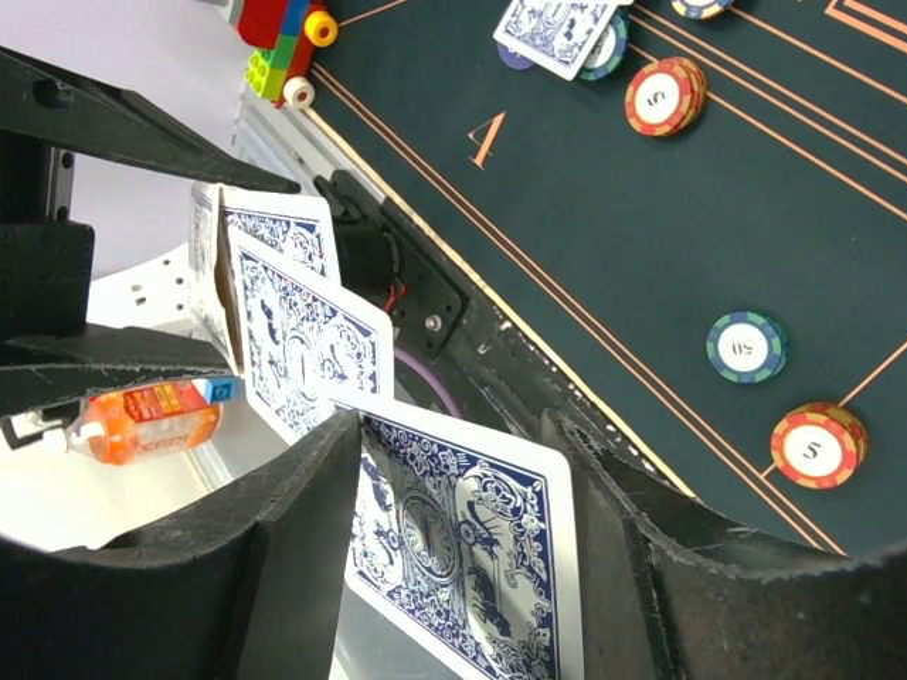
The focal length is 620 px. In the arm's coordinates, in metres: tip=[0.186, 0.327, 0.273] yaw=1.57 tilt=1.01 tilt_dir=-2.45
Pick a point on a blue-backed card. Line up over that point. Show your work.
Blue-backed card: at (464, 553)
Spot straight below the gripper: (444, 457)
Offset right in the image ≈ 0.015 m
Offset up in the image ≈ -0.016 m
Image right, in the arm's axes = (cos(yaw), sin(yaw)) = (cos(1.57), sin(1.57)) = (0.001, 1.000)
Image up, in the arm's axes = (-sin(yaw), cos(yaw)) = (-1.000, 0.001)
Move = offset right × image right + offset up × image up = 0.015 × (0.001, 1.000) + (-0.016) × (-1.000, 0.001) = (0.016, 0.015) m
Target = tip + move = (0.186, 0.327) + (0.016, 0.015) = (0.202, 0.342) m
Distance to move = √(0.016² + 0.015²) = 0.022 m
Lined up to begin with (within 0.02 m)? 0.022 ≥ 0.02, so no
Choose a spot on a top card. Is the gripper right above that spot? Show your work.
Top card: at (284, 220)
Spot straight below the gripper: (444, 457)
Offset right in the image ≈ -0.044 m
Offset up in the image ≈ 0.058 m
Image right, in the arm's axes = (cos(yaw), sin(yaw)) = (cos(1.57), sin(1.57)) = (0.001, 1.000)
Image up, in the arm's axes = (-sin(yaw), cos(yaw)) = (-1.000, 0.001)
Move = offset right × image right + offset up × image up = -0.044 × (0.001, 1.000) + 0.058 × (-1.000, 0.001) = (-0.058, -0.044) m
Target = tip + move = (0.186, 0.327) + (-0.058, -0.044) = (0.128, 0.283) m
Distance to move = √((-0.058)² + (-0.044)²) = 0.073 m
Lined up (within 0.02 m)? 0.073 ≥ 0.02, so no
